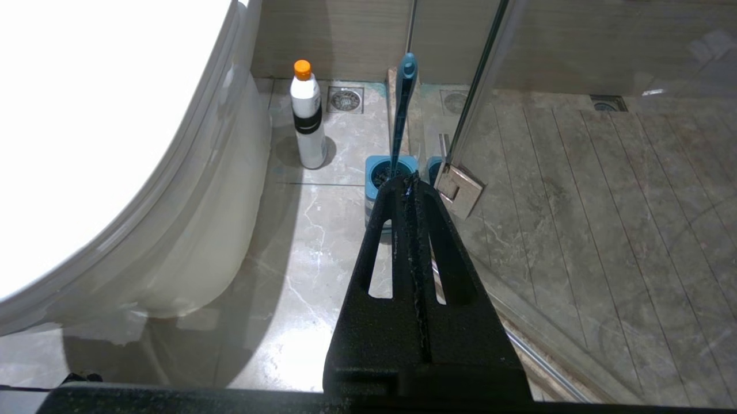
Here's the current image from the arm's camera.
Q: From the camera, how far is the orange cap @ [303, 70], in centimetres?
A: 65.6 cm.
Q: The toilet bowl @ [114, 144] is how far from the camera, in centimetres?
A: 38.8 cm.
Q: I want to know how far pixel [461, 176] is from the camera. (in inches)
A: 18.9 in.
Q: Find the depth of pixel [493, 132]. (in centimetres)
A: 40.2 cm.
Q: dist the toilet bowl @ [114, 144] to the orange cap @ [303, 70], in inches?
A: 14.0 in.
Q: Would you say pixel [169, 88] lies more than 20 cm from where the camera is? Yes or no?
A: Yes.
